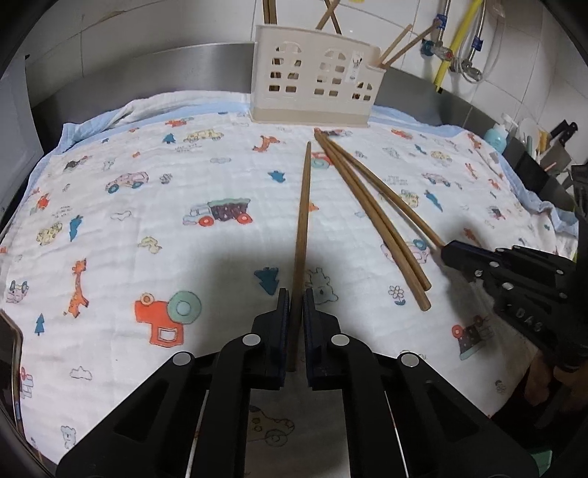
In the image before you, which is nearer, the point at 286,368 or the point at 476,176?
the point at 286,368

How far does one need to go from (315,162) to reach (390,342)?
0.605ft

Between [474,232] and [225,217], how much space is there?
0.27 m

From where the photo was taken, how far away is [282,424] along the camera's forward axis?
8.6 cm

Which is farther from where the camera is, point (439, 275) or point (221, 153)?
point (221, 153)

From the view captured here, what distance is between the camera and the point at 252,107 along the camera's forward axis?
0.28 metres

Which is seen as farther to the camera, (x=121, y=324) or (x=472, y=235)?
(x=472, y=235)

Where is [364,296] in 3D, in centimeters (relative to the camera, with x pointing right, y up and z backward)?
(4.4, -3.8, -14.1)

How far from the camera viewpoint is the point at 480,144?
397 mm

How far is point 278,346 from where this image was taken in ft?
0.25

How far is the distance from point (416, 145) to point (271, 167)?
27.3 centimetres

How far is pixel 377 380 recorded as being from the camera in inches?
2.18

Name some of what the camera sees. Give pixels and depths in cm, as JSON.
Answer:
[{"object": "patterned cloth", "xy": [147, 228], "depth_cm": 14.7}]

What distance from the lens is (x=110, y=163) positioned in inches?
7.57

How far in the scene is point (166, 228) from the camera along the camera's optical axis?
0.15 meters

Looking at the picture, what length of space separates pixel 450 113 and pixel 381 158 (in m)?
0.45

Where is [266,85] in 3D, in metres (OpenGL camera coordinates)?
(-0.039, 0.195, -0.240)

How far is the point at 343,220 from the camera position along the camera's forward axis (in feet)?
0.60
